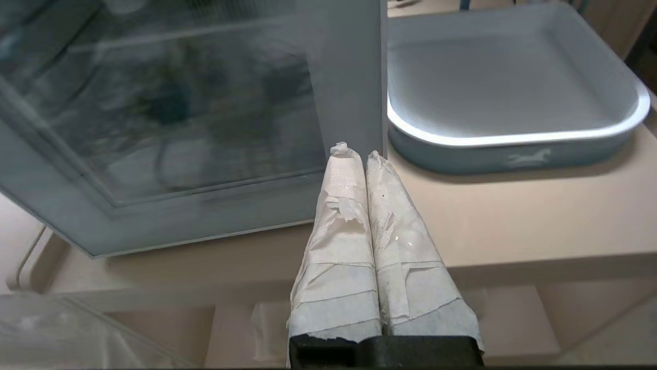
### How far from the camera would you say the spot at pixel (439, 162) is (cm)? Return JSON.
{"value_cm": 46.5}

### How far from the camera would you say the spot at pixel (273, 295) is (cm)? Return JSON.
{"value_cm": 42.2}

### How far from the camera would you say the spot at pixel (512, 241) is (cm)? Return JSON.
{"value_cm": 40.6}

